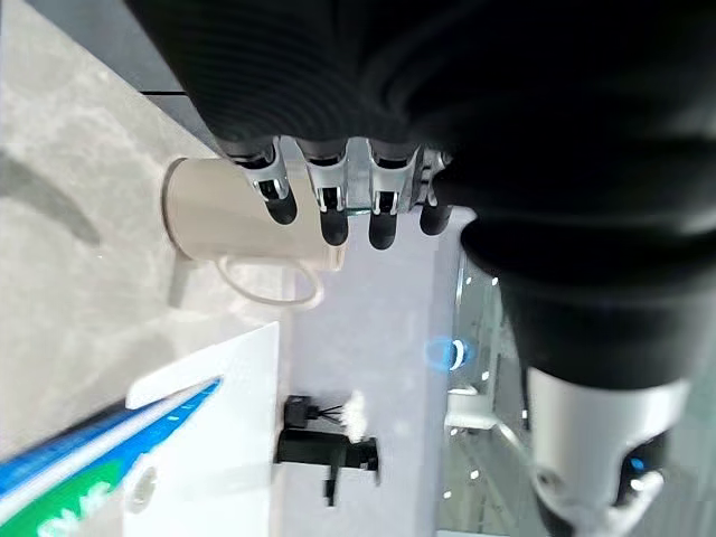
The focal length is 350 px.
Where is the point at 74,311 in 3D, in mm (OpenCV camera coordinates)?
(-157, 11, 189)

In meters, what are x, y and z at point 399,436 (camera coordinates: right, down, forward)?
(0.066, 0.271, 0.649)

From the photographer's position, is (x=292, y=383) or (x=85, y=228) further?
(x=292, y=383)

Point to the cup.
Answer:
(225, 218)

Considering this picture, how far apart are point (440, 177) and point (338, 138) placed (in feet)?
0.108

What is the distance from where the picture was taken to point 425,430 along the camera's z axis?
2.129ft

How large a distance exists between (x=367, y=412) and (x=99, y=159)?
55.7 cm

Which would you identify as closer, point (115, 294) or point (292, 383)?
point (115, 294)

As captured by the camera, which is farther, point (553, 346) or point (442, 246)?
point (442, 246)

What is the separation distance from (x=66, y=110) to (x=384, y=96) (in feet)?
0.696

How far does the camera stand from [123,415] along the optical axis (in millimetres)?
229

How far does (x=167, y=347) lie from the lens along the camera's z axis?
10.89 inches

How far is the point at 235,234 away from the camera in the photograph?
26.3cm

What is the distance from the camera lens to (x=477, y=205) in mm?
62

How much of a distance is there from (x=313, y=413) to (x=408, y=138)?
604mm

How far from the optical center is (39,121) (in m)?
0.165

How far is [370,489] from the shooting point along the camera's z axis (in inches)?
25.92

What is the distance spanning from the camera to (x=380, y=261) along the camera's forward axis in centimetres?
61.4
